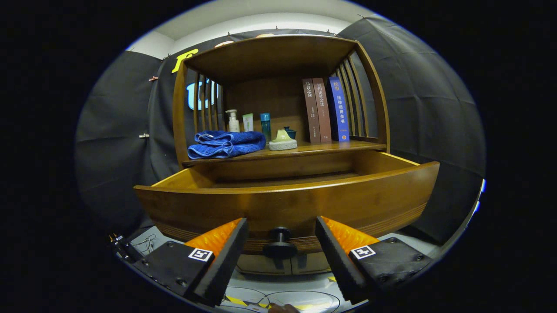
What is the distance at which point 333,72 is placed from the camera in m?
0.511

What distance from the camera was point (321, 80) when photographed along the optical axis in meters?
0.416

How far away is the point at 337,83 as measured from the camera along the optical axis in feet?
1.315

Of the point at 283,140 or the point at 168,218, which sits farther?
the point at 283,140

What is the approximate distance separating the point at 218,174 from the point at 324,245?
17.53 inches

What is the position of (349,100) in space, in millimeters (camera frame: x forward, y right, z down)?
(437, 251, -263)

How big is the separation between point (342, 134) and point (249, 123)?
353mm

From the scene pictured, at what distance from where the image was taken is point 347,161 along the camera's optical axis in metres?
0.434

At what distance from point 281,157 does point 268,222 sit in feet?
0.602

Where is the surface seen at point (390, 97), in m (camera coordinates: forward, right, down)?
(0.642, 0.730, -0.502)

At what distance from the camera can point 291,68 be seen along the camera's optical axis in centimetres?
47.5

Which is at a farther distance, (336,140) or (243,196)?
(336,140)

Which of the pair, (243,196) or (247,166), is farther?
(247,166)

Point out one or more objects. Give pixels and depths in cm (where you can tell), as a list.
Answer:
- folded blue towel (226, 144)
- teal bottle (265, 125): 54.4 cm
- desk (330, 148): 31.3 cm
- pale round dish (283, 141): 35.4 cm
- small pale green tube (248, 122): 54.1 cm
- drawer (287, 202): 13.8 cm

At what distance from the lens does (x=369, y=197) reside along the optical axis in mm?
136

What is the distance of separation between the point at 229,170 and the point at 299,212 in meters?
0.371

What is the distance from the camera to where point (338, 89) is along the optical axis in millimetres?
405

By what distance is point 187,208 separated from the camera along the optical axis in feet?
0.474
